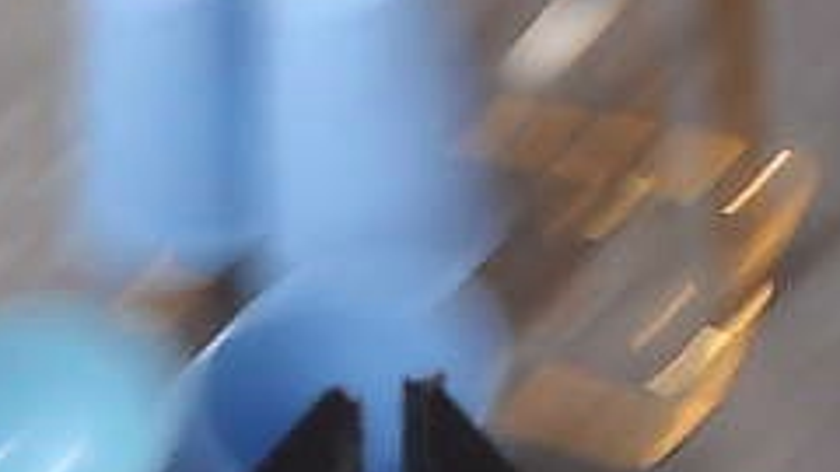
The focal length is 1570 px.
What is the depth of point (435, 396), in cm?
11.9
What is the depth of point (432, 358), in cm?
42.3
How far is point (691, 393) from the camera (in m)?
0.516
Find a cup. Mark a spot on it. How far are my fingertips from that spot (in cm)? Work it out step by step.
Where the fingertips would meet: at (386, 440), depth ≈ 12.3 cm
Cup: at (155, 103), depth ≈ 52.8 cm
Ahead = object depth - fingertip depth = 52.8 - 12.3 = 40.5 cm
Right of the fingertips ≈ -7.4 cm
Down from the fingertips ≈ -1.6 cm
Total distance = sqrt(ahead^2 + right^2 + down^2) = sqrt(40.5^2 + (-7.4)^2 + (-1.6)^2) = 41.2 cm
